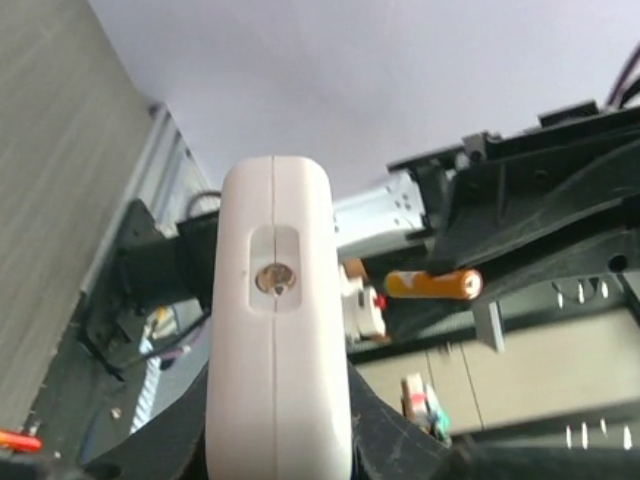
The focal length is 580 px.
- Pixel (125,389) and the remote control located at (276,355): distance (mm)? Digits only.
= 462
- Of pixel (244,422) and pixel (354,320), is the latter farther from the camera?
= yep
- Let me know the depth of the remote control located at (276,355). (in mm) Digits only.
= 71
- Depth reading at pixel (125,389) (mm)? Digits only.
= 487
